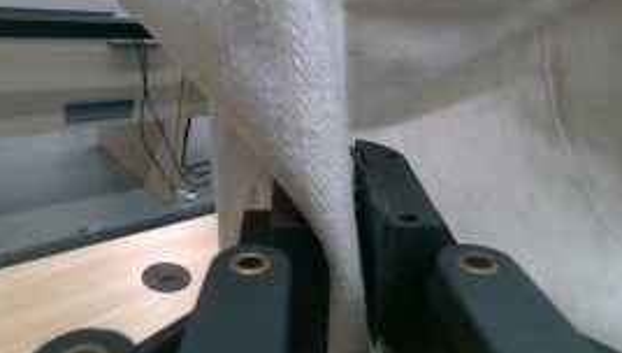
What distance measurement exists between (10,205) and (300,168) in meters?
1.792

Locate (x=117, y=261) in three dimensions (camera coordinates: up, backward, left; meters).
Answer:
(-0.088, -0.515, 0.201)

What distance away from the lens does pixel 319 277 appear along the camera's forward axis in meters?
0.083

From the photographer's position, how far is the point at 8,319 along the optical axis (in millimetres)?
414

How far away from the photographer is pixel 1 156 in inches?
73.20

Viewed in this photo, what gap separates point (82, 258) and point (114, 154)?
162.5 centimetres

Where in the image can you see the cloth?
[509, 26]

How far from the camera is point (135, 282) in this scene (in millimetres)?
492

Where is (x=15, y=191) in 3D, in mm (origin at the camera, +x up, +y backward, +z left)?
(-52, -1664, 1012)

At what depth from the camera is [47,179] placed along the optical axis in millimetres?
1778

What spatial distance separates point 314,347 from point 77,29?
3.775 ft

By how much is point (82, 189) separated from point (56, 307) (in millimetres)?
1463

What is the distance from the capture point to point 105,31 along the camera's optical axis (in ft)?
3.631

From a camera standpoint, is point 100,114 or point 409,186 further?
point 100,114

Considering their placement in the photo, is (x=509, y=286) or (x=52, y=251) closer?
(x=509, y=286)

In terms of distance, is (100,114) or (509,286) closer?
(509,286)

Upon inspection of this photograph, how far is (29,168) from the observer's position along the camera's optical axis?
1820 millimetres

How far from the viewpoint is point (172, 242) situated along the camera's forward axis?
1.848 ft
